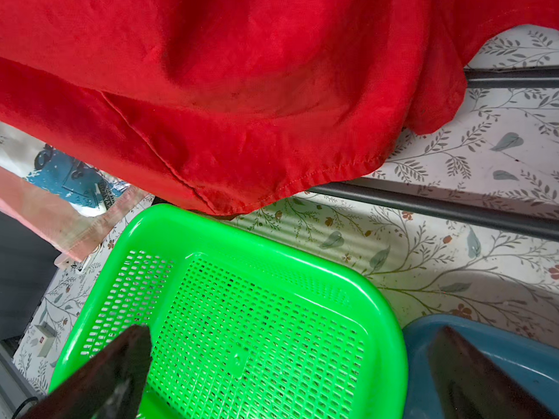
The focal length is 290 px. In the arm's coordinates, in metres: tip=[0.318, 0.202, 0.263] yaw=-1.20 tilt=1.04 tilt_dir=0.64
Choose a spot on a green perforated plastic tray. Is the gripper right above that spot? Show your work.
Green perforated plastic tray: pixel (278, 348)
Where the gripper would land: (378, 350)
Offset right in the image ≈ -0.132 m
Offset up in the image ≈ 0.003 m
Image right, in the arm's axes = (cos(yaw), sin(yaw)) = (cos(-1.20), sin(-1.20)) = (0.362, -0.932)
Image up, in the arm's axes = (-sin(yaw), cos(yaw)) = (0.932, 0.362)
Move = offset right * image right + offset up * image up = -0.132 * (0.362, -0.932) + 0.003 * (0.932, 0.362) = (-0.045, 0.124) m
New position = tip + move = (0.318, 0.202) + (-0.045, 0.124) = (0.273, 0.326) m
Distance to move = sqrt((-0.045)^2 + 0.124^2) = 0.132 m
Lined up (within 0.02 m)? 0.132 >= 0.02, so no
